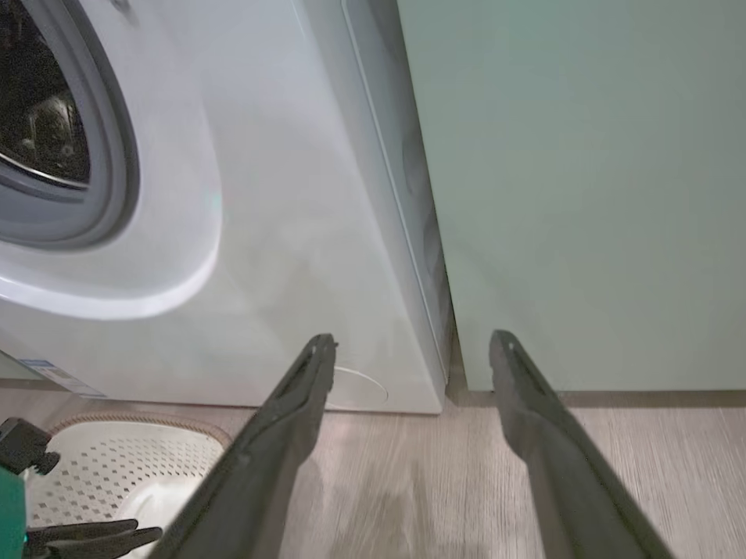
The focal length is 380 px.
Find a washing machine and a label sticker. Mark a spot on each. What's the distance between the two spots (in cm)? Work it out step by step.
Washing machine: at (174, 217), depth ≈ 29.3 cm
Label sticker: at (42, 366), depth ≈ 53.4 cm
Gap across the image ≈ 39.0 cm
Depth gap = 53.4 - 29.3 = 24.1 cm
Straight-line distance = sqrt(gap across the image^2 + depth gap^2) = sqrt(39.0^2 + 24.1^2) = 45.8 cm
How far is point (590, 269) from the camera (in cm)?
26.3
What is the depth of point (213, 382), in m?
0.484
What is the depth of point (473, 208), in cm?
23.6
